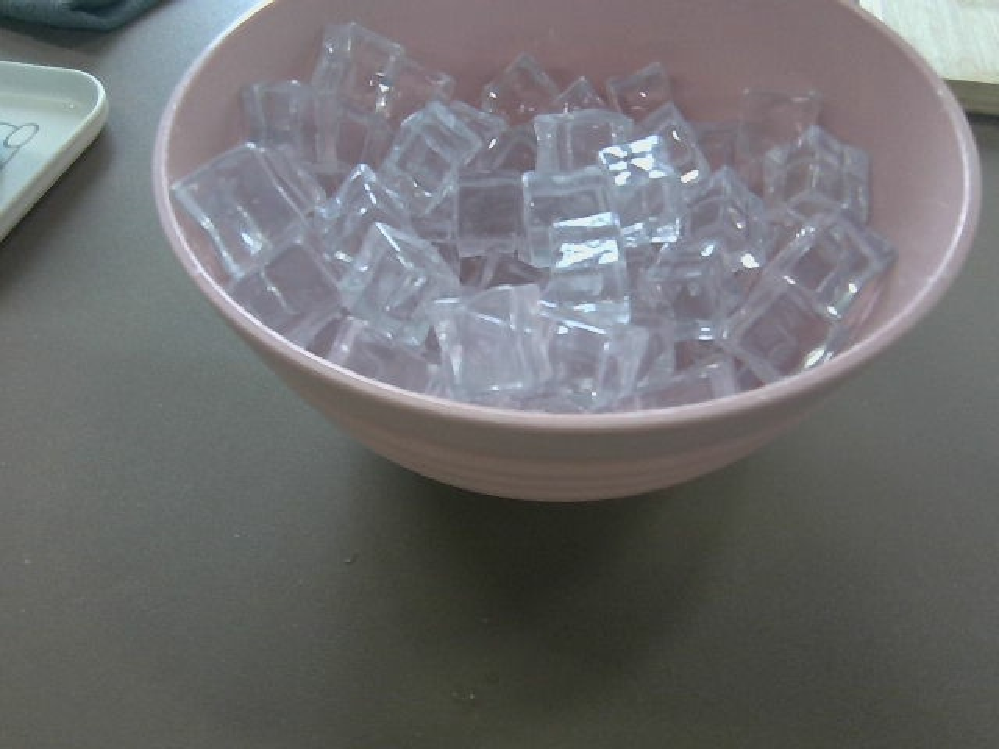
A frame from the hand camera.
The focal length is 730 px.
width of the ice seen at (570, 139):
3 centimetres
